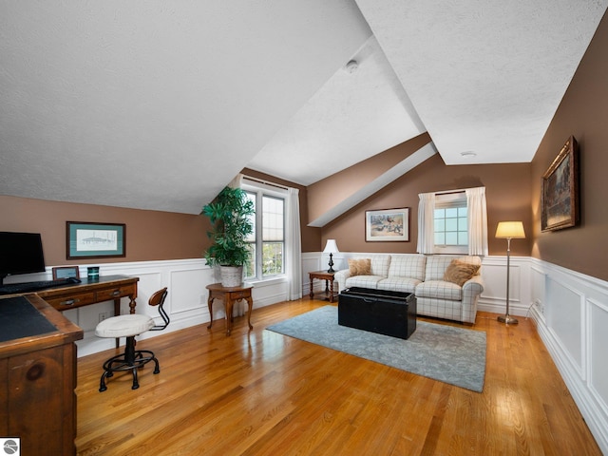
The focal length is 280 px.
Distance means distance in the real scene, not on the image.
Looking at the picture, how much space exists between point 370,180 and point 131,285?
3945 mm

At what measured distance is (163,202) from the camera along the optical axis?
3.40 meters

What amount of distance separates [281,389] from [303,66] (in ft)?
8.75

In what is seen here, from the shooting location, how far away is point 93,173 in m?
2.63

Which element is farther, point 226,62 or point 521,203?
point 521,203

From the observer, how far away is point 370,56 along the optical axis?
2.62 m

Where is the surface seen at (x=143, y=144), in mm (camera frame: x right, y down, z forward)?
(-1482, -769, 2559)

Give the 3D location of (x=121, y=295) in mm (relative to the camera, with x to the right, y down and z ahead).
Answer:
(-1790, 665, 2705)

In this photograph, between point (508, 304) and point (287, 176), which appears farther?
point (287, 176)

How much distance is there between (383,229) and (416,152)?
5.39ft

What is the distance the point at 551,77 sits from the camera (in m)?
2.14

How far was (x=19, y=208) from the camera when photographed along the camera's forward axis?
8.30 feet

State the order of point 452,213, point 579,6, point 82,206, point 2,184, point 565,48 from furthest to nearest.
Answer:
point 452,213, point 82,206, point 2,184, point 565,48, point 579,6

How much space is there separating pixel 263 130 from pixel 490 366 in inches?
125

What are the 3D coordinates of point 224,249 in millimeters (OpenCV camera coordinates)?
(-1037, 280, 3615)

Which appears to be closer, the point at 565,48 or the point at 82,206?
the point at 565,48

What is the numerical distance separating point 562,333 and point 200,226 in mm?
4176

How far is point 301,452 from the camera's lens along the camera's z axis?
156 cm

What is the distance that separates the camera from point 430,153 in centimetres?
496

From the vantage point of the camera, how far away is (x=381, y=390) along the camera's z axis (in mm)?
2180

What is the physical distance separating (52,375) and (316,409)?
1.56m

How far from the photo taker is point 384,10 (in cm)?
163

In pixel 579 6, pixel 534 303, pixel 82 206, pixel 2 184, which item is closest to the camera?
pixel 579 6
